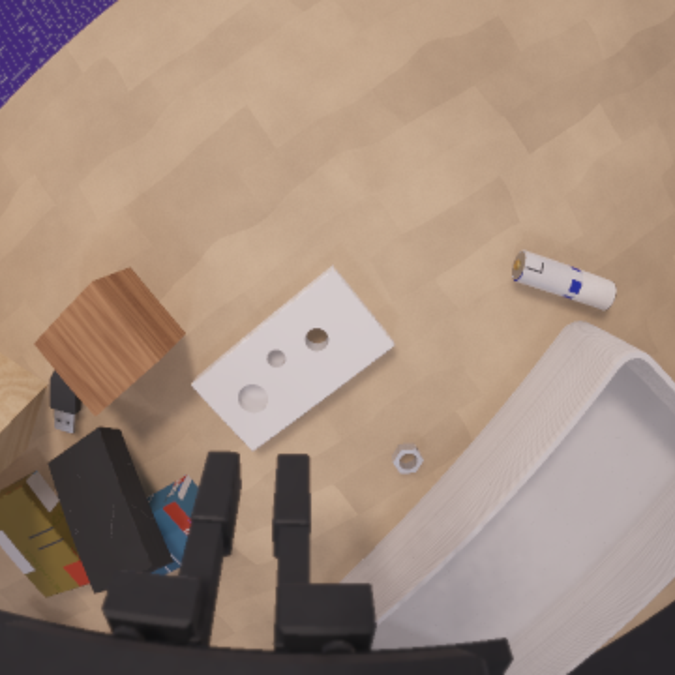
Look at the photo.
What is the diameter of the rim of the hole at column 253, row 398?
1.4 centimetres

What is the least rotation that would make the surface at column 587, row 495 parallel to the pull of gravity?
90°

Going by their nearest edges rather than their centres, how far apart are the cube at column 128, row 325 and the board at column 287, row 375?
1.8 centimetres

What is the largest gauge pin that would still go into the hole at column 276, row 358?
0.8 centimetres

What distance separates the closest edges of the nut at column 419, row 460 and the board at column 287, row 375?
4.5 centimetres

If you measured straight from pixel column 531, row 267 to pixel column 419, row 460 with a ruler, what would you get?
10.3 centimetres

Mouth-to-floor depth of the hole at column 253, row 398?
0.6 centimetres

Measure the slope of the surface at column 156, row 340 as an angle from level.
89°

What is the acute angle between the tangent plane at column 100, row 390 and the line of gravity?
90°

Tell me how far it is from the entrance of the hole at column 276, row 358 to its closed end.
0.7 centimetres

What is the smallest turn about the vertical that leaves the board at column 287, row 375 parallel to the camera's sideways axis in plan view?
39°

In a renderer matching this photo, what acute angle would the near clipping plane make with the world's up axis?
75°

